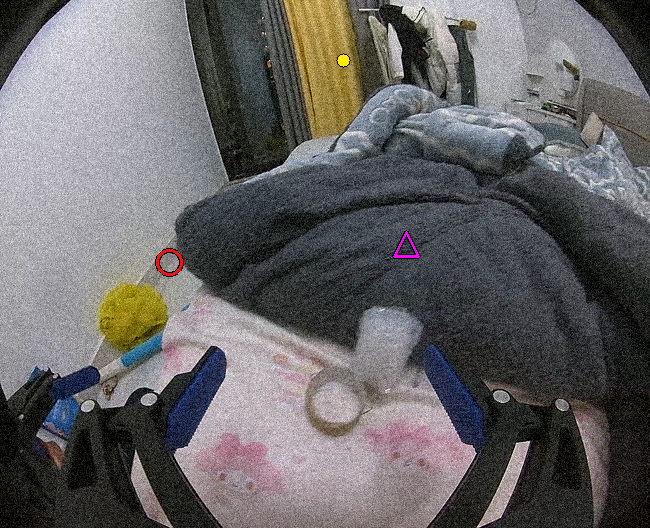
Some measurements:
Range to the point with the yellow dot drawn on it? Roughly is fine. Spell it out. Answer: one hundred twenty-nine centimetres
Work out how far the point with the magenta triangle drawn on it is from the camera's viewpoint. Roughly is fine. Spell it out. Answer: twenty centimetres
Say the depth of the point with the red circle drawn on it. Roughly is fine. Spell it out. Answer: one hundred thirty-two centimetres
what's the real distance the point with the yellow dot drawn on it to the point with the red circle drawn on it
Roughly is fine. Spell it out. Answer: one hundred eighty-one centimetres
